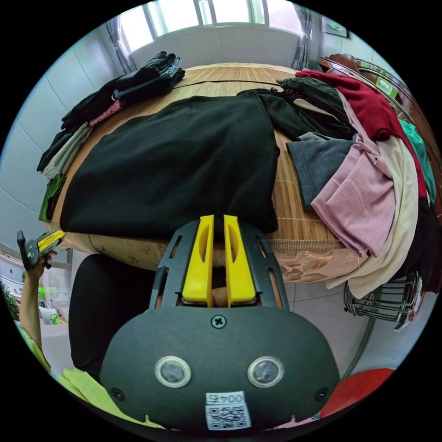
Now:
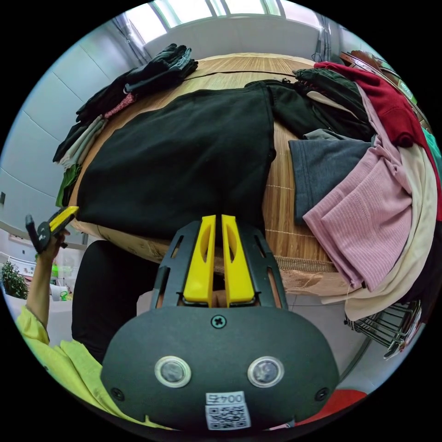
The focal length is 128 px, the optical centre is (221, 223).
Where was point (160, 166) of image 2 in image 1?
[168, 165]
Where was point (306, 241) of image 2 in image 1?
[315, 225]
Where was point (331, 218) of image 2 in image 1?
[333, 202]
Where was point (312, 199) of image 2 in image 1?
[315, 188]
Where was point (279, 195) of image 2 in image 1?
[287, 188]
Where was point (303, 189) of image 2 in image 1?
[306, 181]
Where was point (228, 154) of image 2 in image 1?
[241, 151]
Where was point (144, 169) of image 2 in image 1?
[148, 168]
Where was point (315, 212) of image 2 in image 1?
[320, 199]
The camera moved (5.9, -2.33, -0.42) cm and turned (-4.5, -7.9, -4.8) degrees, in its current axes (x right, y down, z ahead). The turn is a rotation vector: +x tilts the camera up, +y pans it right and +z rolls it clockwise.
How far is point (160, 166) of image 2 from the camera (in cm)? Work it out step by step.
In image 1: (168, 165)
Lens distortion: too large to triangulate
Estimated depth: about 22.1 cm
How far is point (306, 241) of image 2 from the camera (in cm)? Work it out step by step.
In image 1: (315, 225)
Lens distortion: too large to triangulate
Estimated depth: about 16.6 cm
